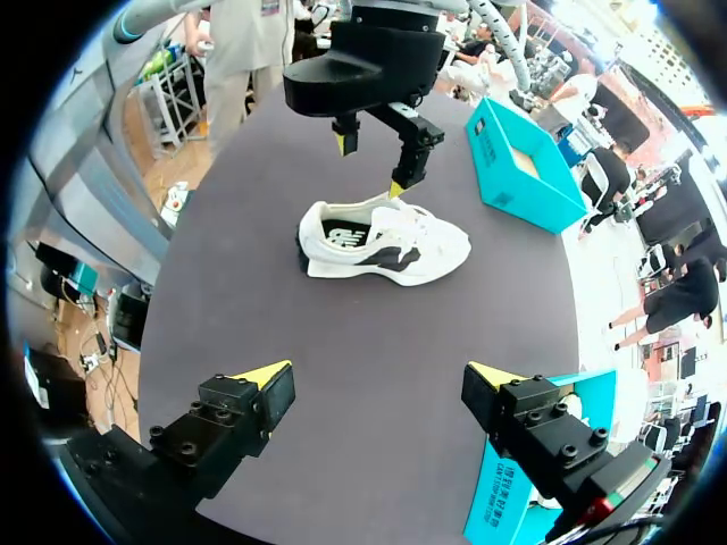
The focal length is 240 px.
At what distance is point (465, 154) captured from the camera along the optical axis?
1.912 ft

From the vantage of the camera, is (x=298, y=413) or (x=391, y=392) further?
(x=391, y=392)

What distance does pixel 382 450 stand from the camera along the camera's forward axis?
0.304 meters

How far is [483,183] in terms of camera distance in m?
0.525

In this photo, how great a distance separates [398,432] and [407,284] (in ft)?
0.797

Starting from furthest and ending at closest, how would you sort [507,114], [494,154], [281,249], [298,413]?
1. [507,114]
2. [494,154]
3. [281,249]
4. [298,413]

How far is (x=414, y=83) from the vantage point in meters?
0.131

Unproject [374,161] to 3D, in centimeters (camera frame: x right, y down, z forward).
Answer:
(-1.3, -26.1, 48.7)

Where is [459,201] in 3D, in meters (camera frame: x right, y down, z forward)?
(0.181, -0.177, 0.505)

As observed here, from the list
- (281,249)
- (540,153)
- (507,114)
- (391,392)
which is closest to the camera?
(391,392)

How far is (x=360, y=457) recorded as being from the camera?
29.3 centimetres

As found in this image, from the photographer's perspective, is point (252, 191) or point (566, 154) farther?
point (566, 154)

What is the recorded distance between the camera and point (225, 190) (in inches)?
15.18

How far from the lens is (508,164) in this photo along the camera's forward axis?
1.392 ft

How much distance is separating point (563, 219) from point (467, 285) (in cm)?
39.1

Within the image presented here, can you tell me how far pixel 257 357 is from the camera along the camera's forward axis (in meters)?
0.311

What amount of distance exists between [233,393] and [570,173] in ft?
2.798

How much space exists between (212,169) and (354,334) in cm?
46.7

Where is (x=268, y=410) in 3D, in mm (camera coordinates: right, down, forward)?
(-45, 53, 79)

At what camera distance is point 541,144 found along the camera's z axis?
624 millimetres

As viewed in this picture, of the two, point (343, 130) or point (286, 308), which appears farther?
point (286, 308)

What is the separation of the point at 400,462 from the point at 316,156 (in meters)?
0.610

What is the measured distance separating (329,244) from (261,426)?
0.256 metres
